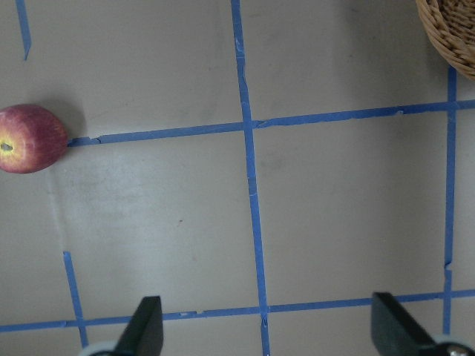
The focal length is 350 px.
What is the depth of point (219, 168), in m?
0.415
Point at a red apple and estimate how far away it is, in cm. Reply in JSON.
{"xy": [33, 136], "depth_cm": 35.3}
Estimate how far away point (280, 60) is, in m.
0.389
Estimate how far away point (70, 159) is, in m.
0.417
